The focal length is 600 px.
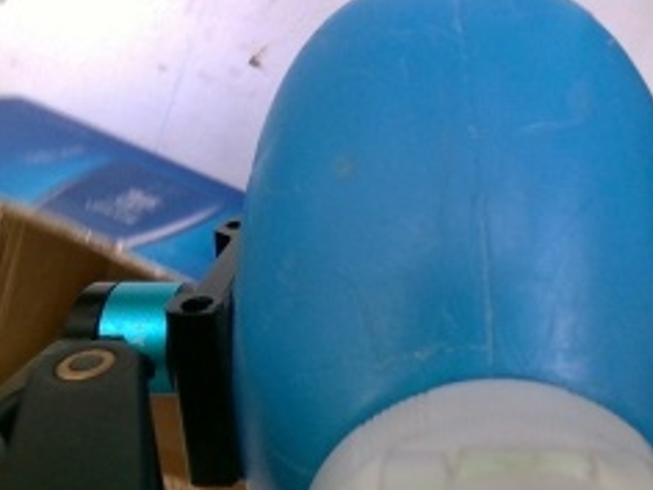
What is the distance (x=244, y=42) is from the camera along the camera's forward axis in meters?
0.373

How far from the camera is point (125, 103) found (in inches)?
15.40

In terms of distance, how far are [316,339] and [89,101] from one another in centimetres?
36.9

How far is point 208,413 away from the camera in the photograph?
8.6cm

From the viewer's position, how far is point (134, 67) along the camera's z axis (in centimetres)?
38.4

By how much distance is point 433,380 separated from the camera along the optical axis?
6.4cm

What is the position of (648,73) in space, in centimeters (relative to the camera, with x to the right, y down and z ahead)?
(20.2, -10.8, 35.5)

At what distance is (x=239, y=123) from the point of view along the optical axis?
38.7 centimetres

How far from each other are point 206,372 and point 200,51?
1.079 ft

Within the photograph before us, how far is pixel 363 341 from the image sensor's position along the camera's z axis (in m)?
0.067

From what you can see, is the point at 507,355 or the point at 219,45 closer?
the point at 507,355

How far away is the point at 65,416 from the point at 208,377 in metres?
0.021

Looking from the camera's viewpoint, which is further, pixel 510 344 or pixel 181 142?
pixel 181 142

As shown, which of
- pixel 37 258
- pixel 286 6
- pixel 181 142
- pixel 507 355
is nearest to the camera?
pixel 507 355

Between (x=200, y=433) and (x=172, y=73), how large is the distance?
33.4 cm

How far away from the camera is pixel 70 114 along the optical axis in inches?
15.63

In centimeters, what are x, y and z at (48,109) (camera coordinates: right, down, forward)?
(-17.2, -8.5, 39.3)
